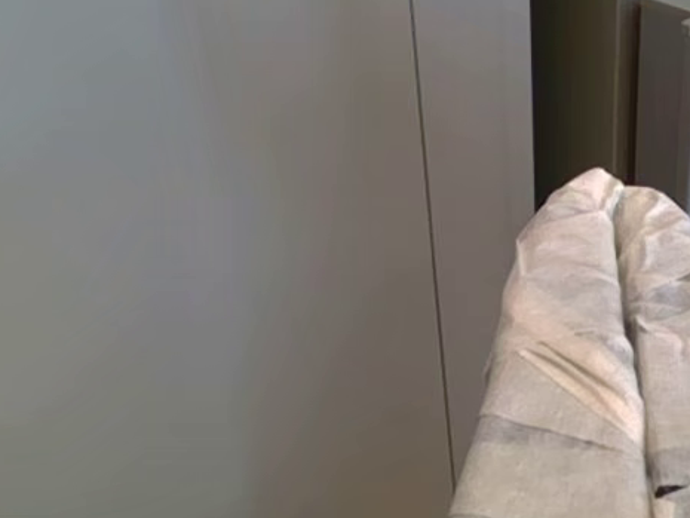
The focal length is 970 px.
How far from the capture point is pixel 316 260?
499mm

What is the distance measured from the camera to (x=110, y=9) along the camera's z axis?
40.3 centimetres

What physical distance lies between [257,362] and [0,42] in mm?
196

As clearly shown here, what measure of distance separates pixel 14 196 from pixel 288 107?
11.9 cm

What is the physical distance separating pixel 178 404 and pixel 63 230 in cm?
11.0

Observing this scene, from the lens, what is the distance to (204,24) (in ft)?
1.383

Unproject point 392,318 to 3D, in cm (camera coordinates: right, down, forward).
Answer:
(2.7, 3.3, 53.9)

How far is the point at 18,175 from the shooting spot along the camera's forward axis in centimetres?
41.5

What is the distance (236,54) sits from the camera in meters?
0.434

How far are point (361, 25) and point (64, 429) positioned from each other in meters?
0.229

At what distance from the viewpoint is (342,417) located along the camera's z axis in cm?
55.2

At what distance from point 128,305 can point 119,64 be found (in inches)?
4.32

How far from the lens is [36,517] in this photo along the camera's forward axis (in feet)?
1.602

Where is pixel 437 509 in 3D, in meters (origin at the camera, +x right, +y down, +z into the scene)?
(0.060, 0.162, 0.625)

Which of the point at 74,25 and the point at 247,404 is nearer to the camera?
the point at 74,25

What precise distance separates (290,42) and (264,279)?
0.382ft

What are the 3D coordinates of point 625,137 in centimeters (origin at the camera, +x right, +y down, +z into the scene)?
(15.5, -6.8, 52.6)

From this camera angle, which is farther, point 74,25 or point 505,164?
point 505,164

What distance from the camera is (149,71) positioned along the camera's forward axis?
0.421 metres

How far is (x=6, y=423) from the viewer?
1.508 feet
